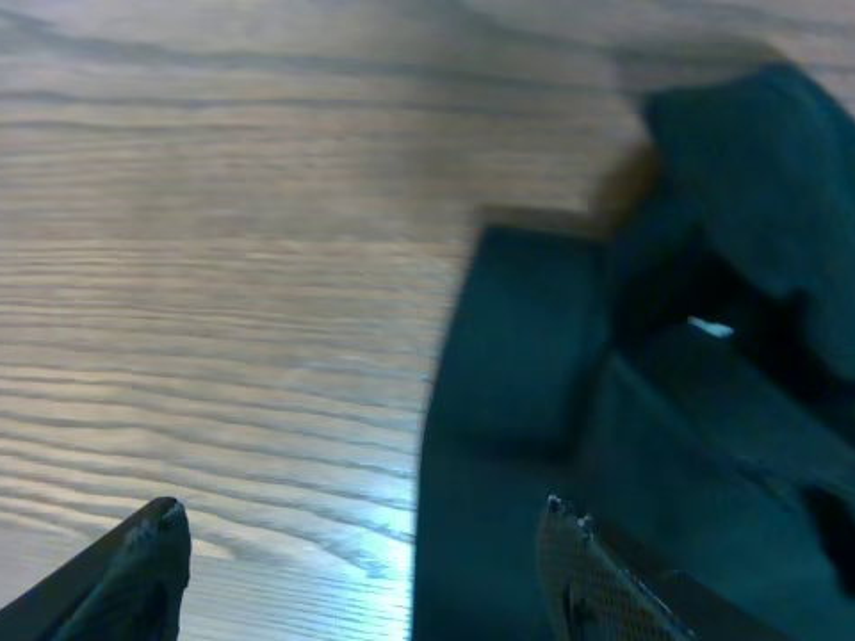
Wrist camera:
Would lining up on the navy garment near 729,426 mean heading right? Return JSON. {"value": true}
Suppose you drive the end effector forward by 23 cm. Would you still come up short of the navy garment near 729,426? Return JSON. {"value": false}
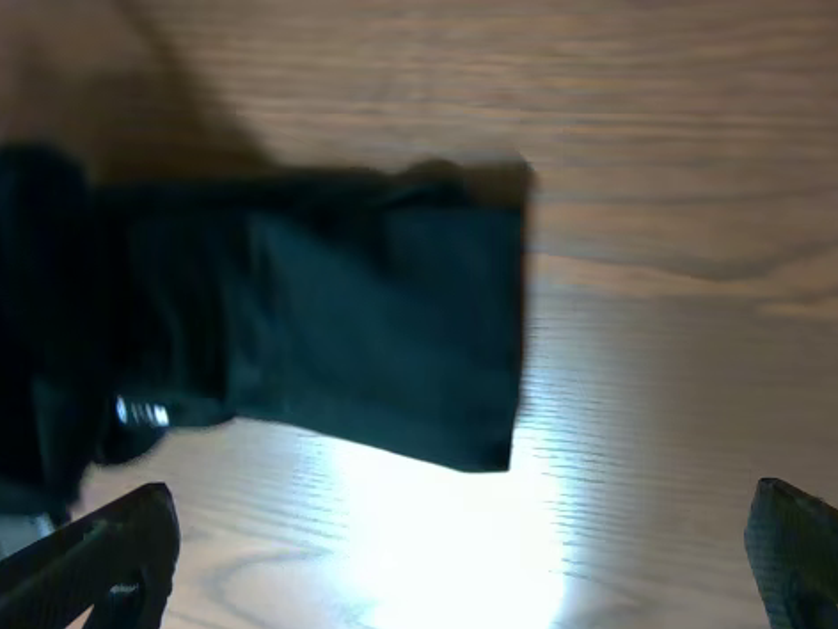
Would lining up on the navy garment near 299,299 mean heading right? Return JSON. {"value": false}
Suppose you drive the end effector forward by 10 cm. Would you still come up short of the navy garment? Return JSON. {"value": true}
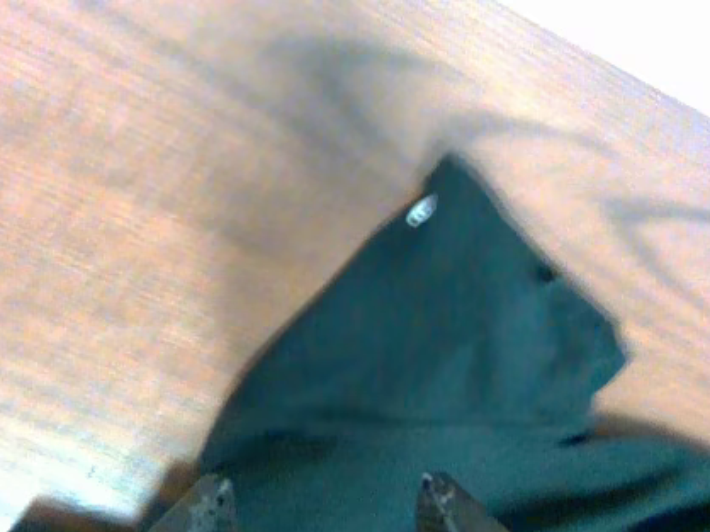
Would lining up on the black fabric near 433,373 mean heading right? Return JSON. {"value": true}
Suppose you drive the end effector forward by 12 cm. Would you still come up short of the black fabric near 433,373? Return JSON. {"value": true}
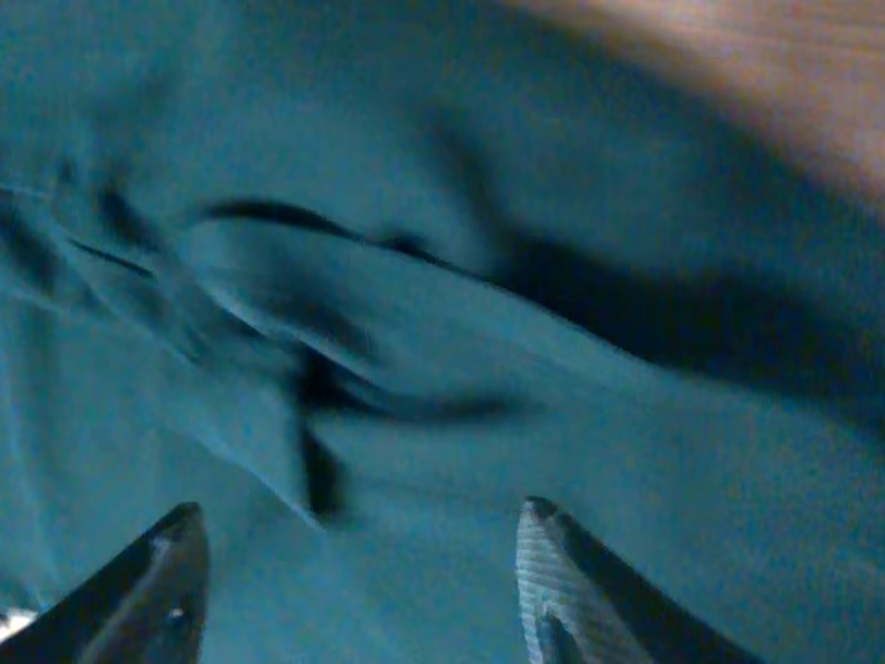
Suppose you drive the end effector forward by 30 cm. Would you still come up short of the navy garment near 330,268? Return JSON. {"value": false}
